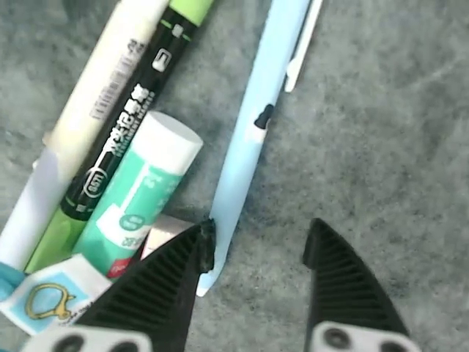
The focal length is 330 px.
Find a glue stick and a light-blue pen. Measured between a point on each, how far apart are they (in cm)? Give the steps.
Glue stick: pixel (140, 198), depth: about 10.1 cm
Light-blue pen: pixel (250, 124), depth: about 10.6 cm
Gap across the image: about 4.1 cm
Depth gap = 10.6 - 10.1 = 0.5 cm
Distance = sqrt(gap across the image^2 + depth gap^2) = sqrt(4.1^2 + 0.5^2) = 4.1 cm
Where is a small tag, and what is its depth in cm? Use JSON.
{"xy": [43, 301], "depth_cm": 9.6}
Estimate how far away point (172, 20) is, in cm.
9.4
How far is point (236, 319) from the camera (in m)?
0.142
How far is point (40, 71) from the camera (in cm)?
10.5
